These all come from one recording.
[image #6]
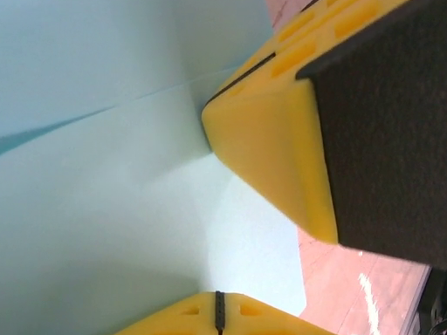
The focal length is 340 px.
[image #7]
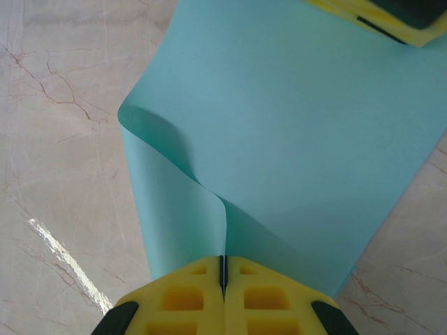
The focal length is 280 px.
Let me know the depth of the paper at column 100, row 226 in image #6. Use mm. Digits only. 69
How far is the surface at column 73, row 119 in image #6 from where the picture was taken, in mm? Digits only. 64
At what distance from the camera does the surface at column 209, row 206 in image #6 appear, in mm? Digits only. 92
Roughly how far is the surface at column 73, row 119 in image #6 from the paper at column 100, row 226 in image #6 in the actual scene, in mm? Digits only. 22
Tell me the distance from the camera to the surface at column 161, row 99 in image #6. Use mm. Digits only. 78
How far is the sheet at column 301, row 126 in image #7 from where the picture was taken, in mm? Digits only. 87
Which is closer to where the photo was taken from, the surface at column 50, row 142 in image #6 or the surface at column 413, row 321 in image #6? surface at column 50, row 142 in image #6
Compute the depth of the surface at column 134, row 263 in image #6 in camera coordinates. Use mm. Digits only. 76
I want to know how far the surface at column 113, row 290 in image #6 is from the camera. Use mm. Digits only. 72
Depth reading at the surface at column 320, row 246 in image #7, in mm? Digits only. 85
